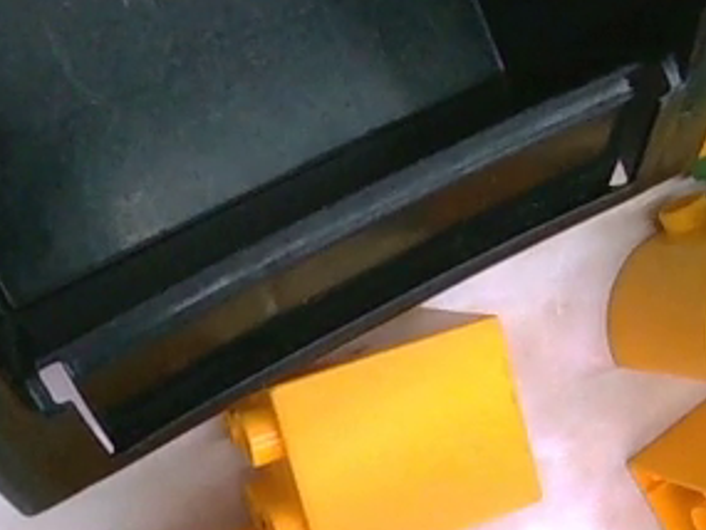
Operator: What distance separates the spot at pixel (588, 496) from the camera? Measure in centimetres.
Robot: 19.5 cm.
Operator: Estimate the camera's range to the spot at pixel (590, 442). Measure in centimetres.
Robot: It's roughly 19.5 cm from the lens.
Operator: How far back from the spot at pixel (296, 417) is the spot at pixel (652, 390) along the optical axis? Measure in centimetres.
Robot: Just about 5.5 cm.
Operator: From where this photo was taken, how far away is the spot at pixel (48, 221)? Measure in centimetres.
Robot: Depth: 16.2 cm.
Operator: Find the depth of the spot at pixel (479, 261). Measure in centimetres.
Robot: Roughly 15.2 cm.
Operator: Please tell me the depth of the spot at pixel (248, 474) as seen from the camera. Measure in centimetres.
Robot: That's 17.4 cm.
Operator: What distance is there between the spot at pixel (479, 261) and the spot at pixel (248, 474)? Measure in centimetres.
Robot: approx 5.8 cm
